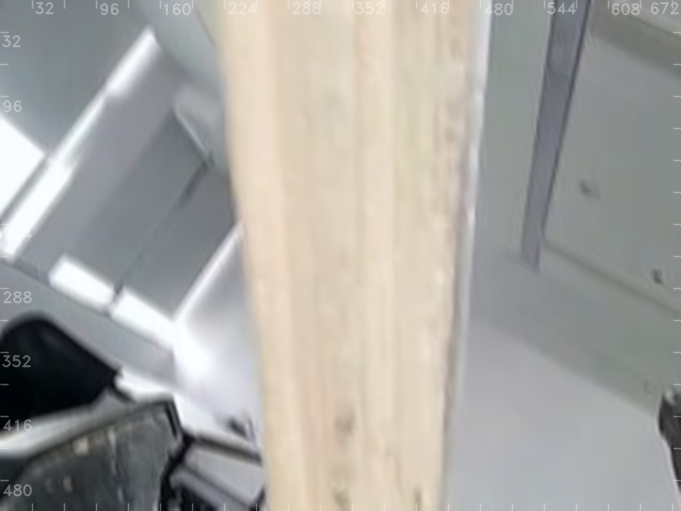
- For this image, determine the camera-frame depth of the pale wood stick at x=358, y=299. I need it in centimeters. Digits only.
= 9.1
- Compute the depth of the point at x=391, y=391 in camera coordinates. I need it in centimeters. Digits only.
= 9.5
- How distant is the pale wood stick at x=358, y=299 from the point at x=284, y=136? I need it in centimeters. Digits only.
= 2.1
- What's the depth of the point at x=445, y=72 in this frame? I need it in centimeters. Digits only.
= 8.6
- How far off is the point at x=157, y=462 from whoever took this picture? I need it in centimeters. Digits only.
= 9.6
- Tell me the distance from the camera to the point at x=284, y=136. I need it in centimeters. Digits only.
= 8.8
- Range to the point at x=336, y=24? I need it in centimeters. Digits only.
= 8.4
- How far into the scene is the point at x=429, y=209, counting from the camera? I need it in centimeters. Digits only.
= 8.8
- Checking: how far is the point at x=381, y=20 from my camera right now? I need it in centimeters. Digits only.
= 8.3
